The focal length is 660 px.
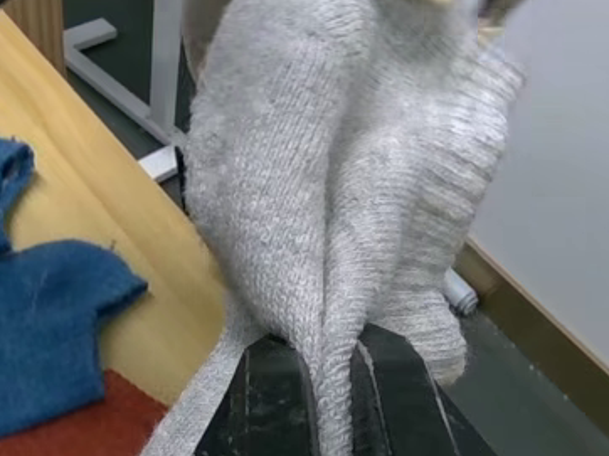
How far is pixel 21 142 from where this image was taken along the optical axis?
328mm

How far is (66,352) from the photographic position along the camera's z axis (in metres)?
0.270

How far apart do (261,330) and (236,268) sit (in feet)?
0.033

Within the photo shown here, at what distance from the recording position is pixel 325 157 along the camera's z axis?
0.102 m

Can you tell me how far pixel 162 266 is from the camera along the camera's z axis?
316 mm

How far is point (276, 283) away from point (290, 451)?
3.1 cm

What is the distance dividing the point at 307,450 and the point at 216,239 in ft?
0.141

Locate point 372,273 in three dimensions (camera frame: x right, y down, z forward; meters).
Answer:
(0.010, 0.007, 0.101)

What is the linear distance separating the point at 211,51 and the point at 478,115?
49 mm

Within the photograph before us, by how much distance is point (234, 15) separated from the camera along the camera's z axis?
111 mm

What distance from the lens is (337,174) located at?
107 mm

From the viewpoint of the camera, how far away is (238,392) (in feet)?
0.256

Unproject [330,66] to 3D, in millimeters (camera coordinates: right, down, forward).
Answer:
(4, -25, 103)

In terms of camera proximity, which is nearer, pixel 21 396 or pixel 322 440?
pixel 322 440

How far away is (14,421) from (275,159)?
20.4 centimetres

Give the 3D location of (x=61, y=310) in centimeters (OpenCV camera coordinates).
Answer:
(-10.8, 3.6, 28.3)

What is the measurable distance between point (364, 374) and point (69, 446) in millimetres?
204

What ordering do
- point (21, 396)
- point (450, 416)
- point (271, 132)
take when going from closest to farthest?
point (450, 416)
point (271, 132)
point (21, 396)

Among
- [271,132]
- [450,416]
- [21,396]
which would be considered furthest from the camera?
[21,396]

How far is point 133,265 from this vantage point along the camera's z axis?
1.025ft

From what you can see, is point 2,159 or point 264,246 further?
point 2,159

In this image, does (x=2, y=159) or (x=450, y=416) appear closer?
(x=450, y=416)

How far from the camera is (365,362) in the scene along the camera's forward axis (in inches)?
3.31
